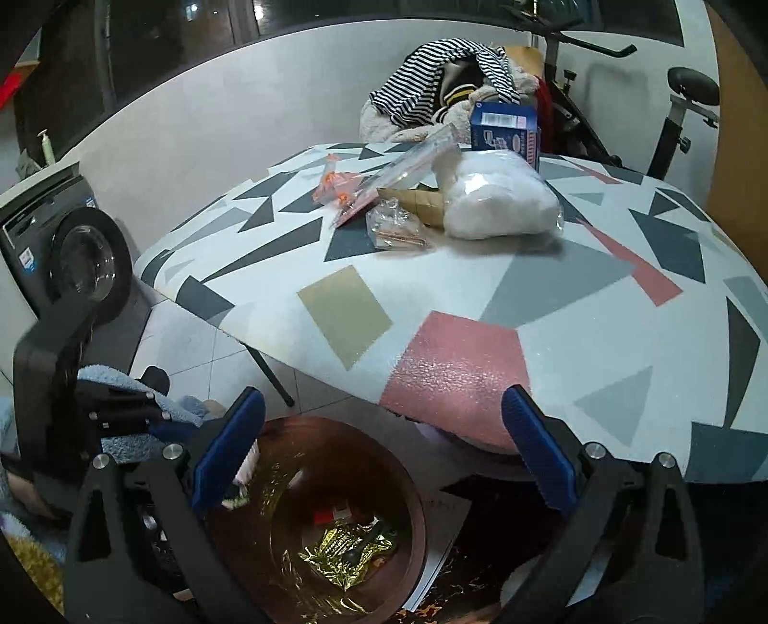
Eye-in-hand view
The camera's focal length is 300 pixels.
Should a centred tool travel away from or towards the left side of the frame to grab the blue box at 504,127?
away from
Suppose the planner flips the frame vertically. Which side, right or left, holds the blue box at 504,127?
right
